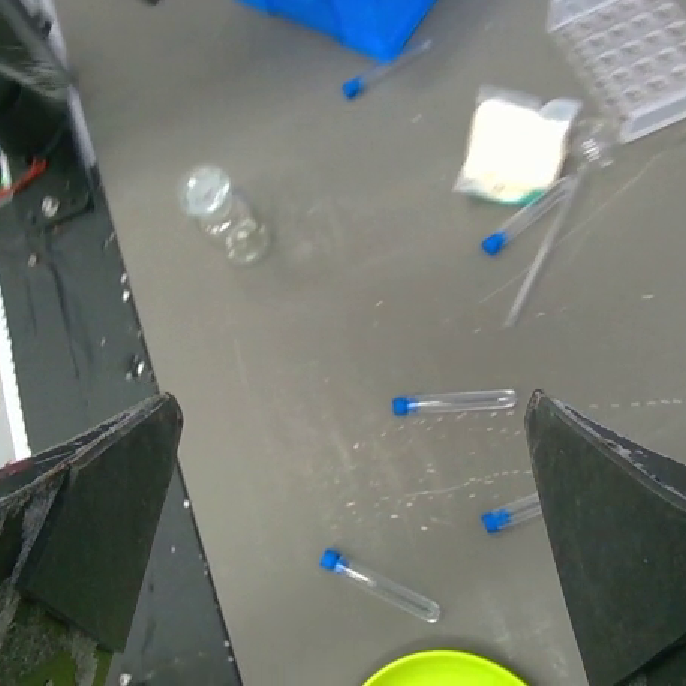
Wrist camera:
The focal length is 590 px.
Q: Measuring x from the photo's centre, increasing to the left, is the blue cap @ 495,243's horizontal error positive or negative?
A: Negative.
Q: If only the gripper can be moved, which way, left or right, should it go in the camera image to line up with the blue cap @ 495,243?
A: Right.
